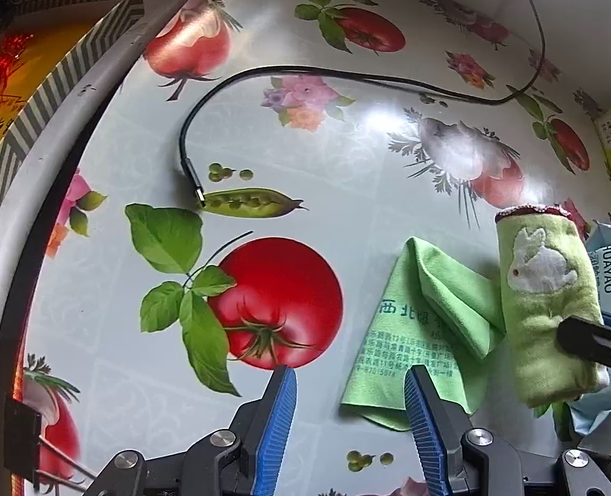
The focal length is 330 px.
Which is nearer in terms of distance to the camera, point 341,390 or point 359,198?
point 341,390

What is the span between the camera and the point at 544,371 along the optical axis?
0.421ft

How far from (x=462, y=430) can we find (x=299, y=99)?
0.21 metres

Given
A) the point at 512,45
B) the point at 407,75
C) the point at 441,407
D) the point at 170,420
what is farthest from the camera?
the point at 512,45

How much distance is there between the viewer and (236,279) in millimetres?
166

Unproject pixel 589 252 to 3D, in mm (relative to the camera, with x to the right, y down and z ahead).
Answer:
(224, -5, 195)

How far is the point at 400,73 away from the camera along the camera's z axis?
0.783 feet

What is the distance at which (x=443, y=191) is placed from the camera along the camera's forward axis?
20.6cm

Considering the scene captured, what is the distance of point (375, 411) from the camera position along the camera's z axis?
154 millimetres

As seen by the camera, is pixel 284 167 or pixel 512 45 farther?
pixel 512 45

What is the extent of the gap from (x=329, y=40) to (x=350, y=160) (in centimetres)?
12.4

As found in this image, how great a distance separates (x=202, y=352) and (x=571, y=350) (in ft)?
0.61

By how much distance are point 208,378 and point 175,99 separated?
0.17m

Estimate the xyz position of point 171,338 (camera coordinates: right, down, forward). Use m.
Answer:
(-0.068, 0.043, 0.152)

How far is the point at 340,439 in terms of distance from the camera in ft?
0.48

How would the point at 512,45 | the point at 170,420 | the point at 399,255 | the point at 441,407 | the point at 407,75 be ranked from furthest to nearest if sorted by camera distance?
the point at 512,45, the point at 407,75, the point at 399,255, the point at 170,420, the point at 441,407

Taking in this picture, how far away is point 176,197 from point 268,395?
0.12 meters

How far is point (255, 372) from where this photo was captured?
153 mm

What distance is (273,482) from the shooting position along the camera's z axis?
0.235 ft

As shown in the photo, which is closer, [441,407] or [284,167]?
[441,407]

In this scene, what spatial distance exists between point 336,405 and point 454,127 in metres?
0.21

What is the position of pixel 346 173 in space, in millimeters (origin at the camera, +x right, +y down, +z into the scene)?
(24, -45, 197)

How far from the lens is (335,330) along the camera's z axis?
0.17m
